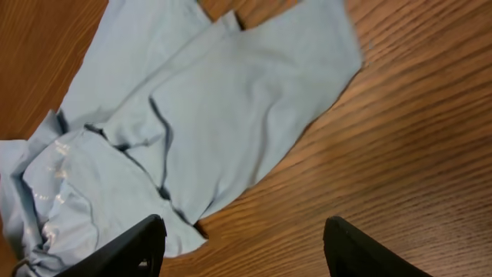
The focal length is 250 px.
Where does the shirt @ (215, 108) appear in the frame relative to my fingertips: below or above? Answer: The shirt @ (215, 108) appears above the fingertips in the frame.
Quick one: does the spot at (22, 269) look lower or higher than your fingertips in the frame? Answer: In the frame, the spot at (22, 269) appears lower than the fingertips.
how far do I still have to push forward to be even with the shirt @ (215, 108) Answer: Approximately 15.6cm.
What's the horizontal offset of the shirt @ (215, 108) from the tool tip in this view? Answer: That's 2.8cm left.
